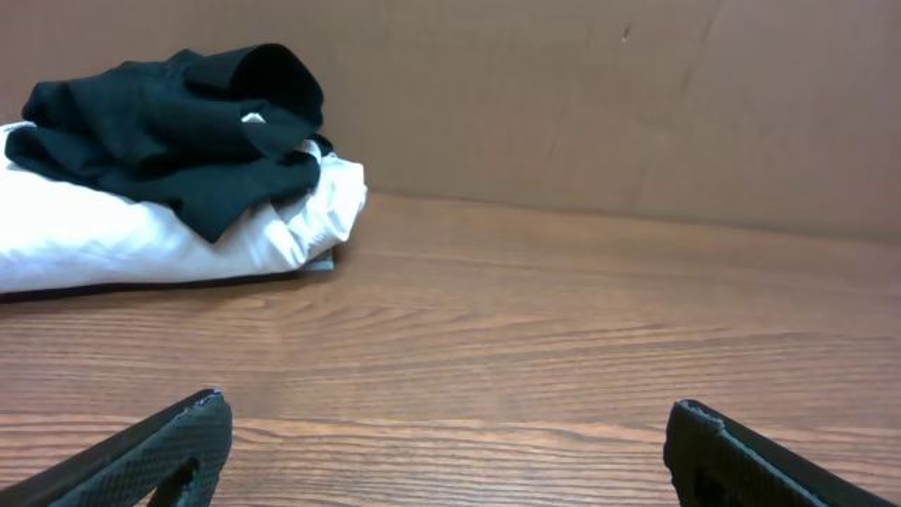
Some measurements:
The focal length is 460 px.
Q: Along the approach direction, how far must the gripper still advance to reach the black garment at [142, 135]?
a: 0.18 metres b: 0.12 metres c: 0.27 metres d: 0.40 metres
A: c
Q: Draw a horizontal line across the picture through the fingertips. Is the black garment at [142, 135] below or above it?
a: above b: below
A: a
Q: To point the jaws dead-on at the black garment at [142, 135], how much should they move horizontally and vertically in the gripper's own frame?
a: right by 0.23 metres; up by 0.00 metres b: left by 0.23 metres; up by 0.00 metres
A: b
